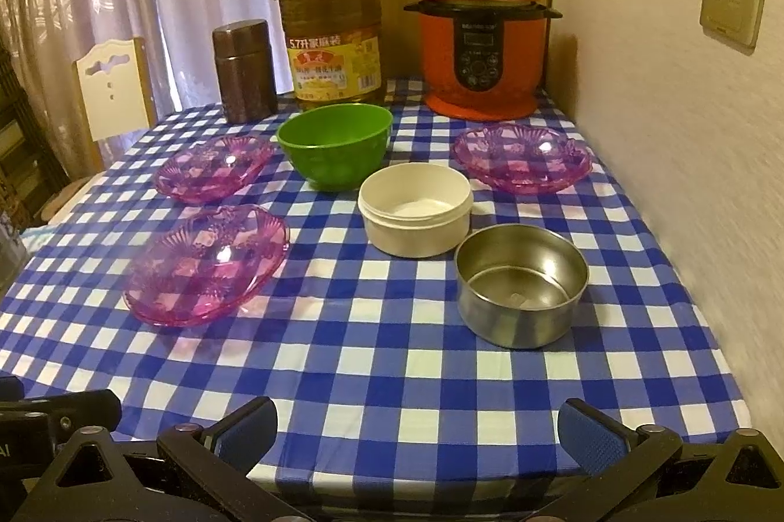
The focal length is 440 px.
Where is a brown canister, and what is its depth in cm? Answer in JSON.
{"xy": [242, 45], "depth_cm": 64.1}
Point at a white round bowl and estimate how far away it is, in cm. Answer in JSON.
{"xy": [416, 229], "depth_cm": 39.9}
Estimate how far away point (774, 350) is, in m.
0.254
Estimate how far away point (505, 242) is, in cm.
39.1
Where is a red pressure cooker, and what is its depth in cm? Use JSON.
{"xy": [484, 21], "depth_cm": 54.0}
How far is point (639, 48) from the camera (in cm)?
42.2
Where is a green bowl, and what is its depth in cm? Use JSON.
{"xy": [355, 142], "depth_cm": 46.1}
